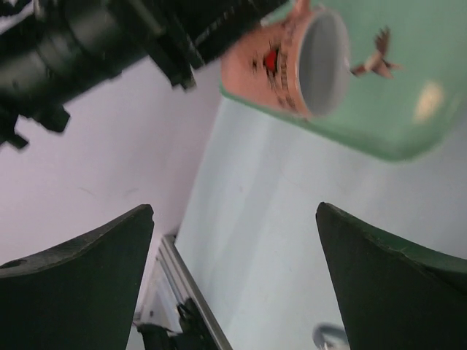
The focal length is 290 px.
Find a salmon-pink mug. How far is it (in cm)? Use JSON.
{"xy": [287, 65], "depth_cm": 17.4}
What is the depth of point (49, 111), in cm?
20.4
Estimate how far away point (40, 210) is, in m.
0.592
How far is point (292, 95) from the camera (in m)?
0.180
